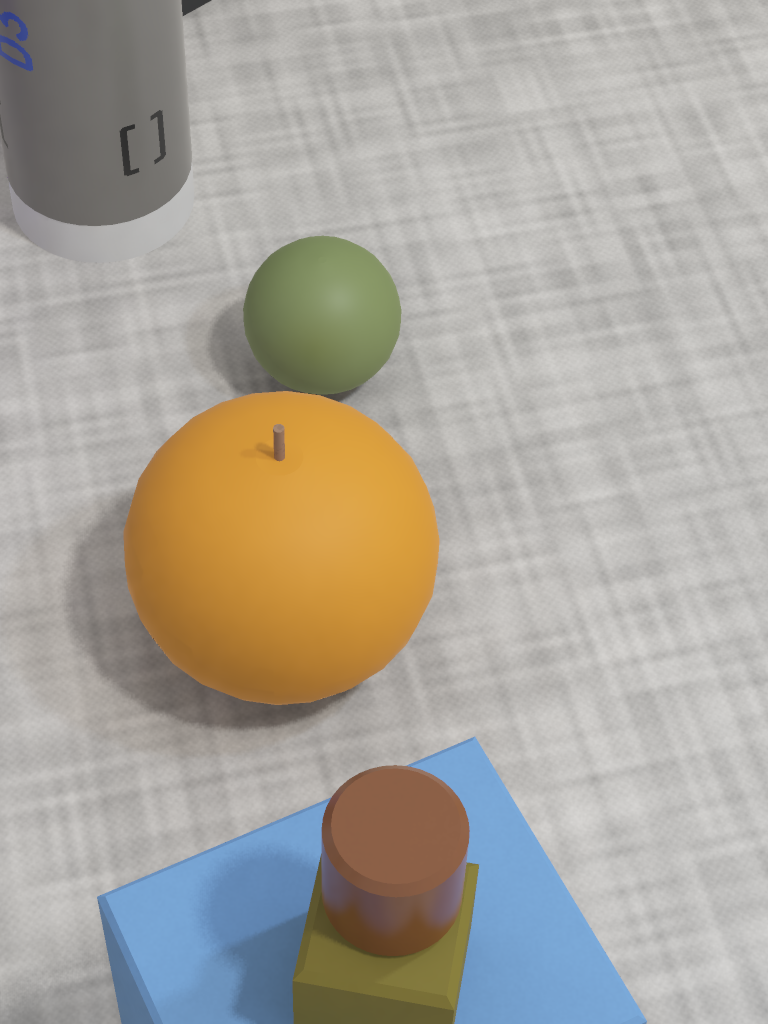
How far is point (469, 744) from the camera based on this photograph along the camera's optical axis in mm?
348

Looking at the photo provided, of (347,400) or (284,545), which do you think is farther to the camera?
(347,400)

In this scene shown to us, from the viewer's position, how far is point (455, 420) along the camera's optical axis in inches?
21.97

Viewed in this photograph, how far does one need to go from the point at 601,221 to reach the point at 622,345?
49 millimetres

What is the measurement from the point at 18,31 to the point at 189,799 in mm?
204

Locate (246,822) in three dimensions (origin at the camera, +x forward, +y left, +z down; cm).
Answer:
(48.2, 3.3, 7.3)

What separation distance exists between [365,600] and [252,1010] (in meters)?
0.153

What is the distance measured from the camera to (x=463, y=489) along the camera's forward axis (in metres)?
0.544

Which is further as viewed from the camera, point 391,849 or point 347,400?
point 347,400

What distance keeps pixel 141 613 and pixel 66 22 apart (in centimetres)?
15.8

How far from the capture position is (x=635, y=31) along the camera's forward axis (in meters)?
0.659

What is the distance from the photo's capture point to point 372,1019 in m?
0.303

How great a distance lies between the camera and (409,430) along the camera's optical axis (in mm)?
555

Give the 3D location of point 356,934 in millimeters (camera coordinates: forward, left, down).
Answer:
(294, 4, 61)

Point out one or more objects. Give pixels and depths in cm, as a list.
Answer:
- ball (322, 315): 53.0 cm

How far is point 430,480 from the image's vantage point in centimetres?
54.5

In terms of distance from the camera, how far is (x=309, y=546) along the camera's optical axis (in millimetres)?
452

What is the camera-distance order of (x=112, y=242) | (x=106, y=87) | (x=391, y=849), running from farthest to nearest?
(x=112, y=242) → (x=106, y=87) → (x=391, y=849)
